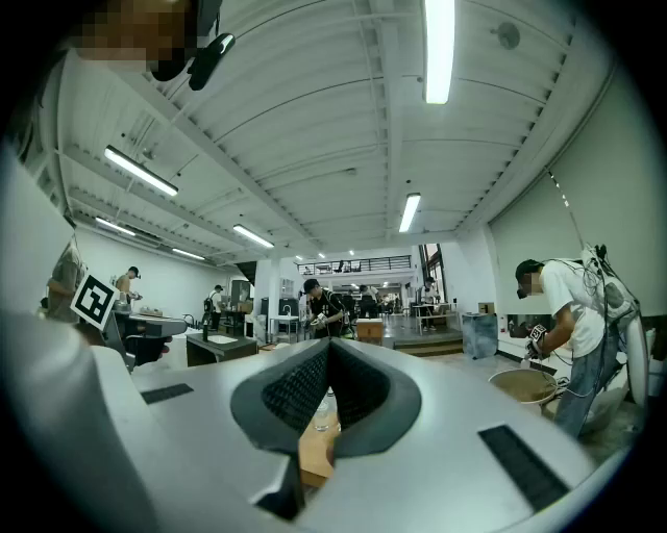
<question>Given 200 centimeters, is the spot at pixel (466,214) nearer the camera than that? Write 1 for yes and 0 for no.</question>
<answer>0</answer>
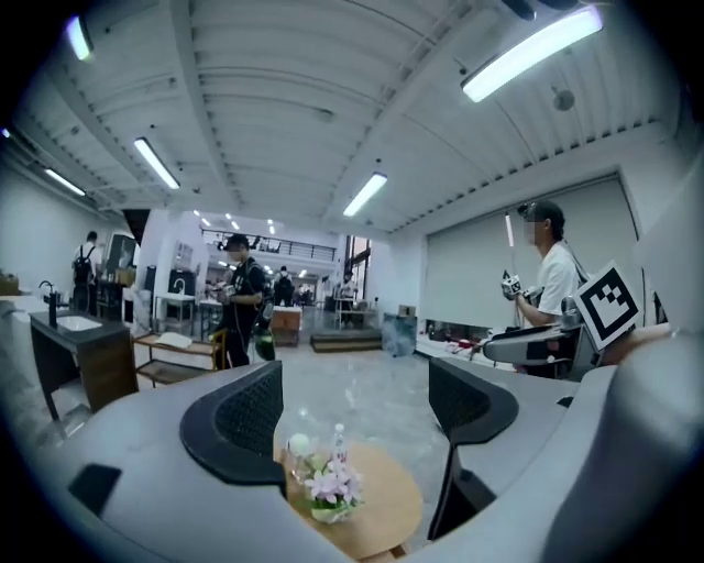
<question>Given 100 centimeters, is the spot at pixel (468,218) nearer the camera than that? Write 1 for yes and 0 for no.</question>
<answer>0</answer>
